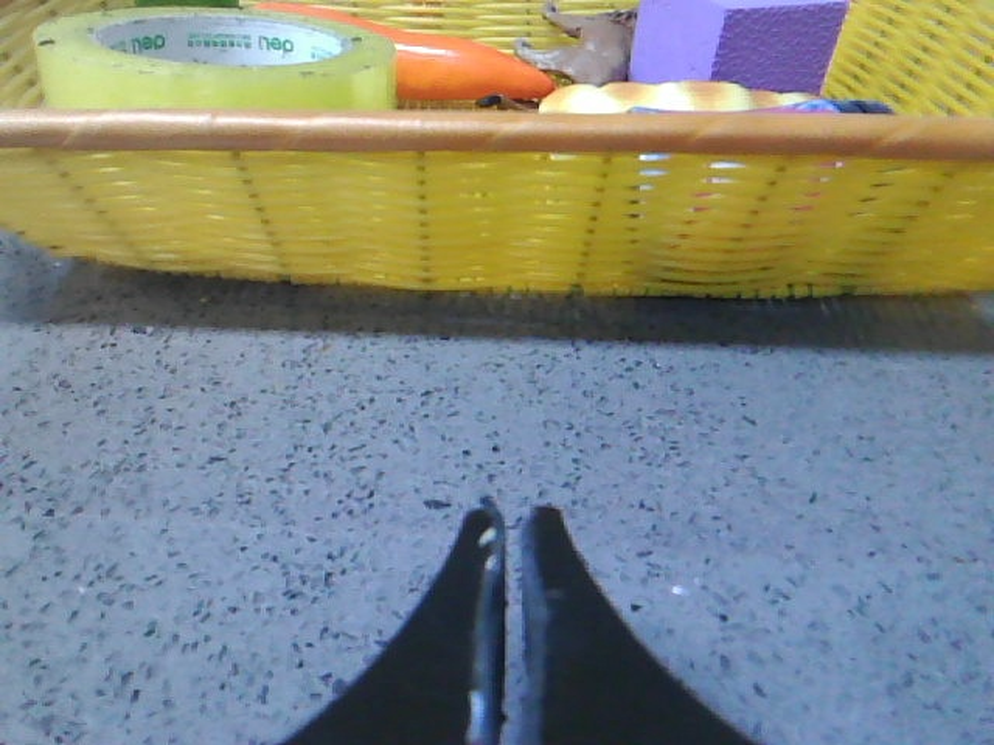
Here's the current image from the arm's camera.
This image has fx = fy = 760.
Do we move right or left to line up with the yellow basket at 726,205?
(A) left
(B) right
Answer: (B) right
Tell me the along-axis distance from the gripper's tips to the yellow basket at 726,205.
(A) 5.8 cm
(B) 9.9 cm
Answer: (B) 9.9 cm
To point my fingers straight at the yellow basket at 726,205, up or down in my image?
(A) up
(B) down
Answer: (A) up
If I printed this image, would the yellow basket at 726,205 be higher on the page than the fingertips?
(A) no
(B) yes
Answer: (B) yes
